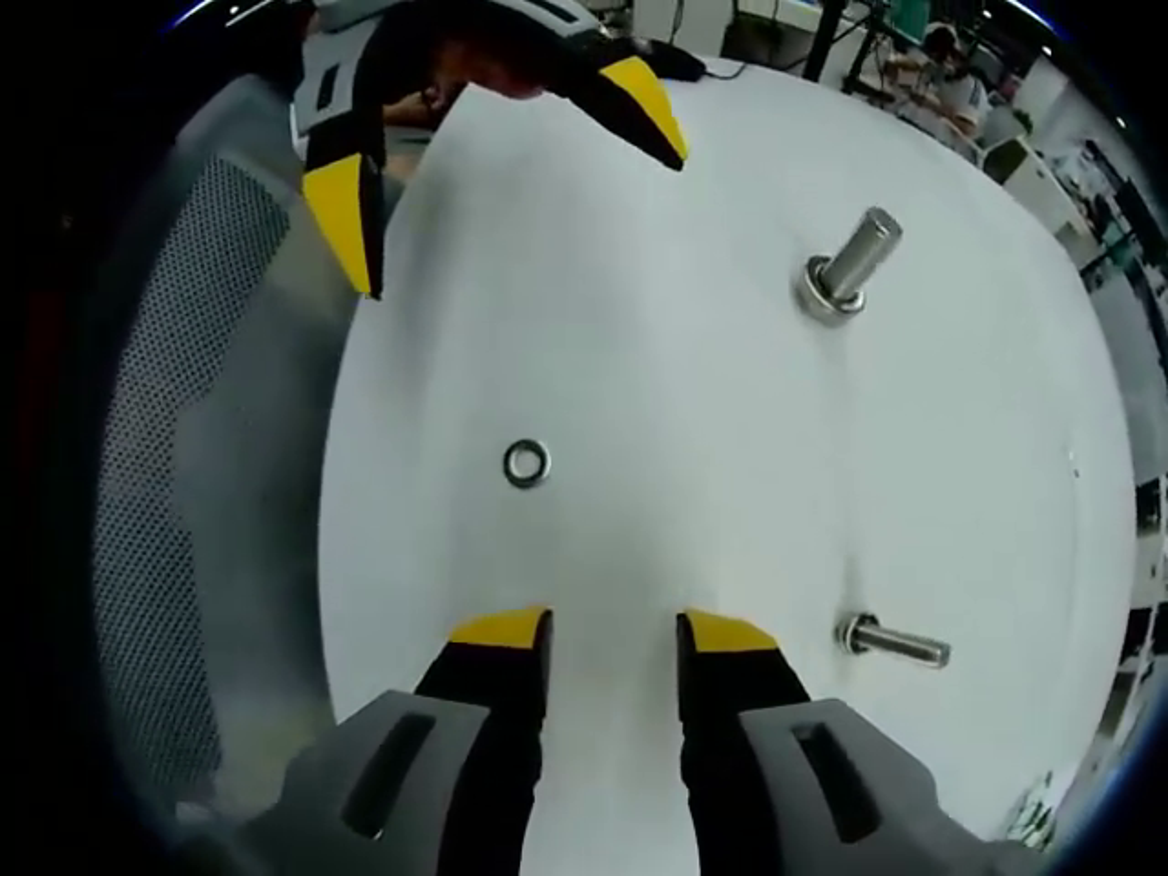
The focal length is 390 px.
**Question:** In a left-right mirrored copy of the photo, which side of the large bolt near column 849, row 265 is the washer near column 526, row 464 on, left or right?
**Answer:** right

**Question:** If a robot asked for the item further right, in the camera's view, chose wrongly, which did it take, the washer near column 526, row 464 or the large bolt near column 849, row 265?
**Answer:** the washer

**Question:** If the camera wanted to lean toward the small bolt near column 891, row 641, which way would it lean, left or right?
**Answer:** right

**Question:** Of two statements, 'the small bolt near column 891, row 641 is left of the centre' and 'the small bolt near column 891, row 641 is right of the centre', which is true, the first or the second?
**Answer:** the second

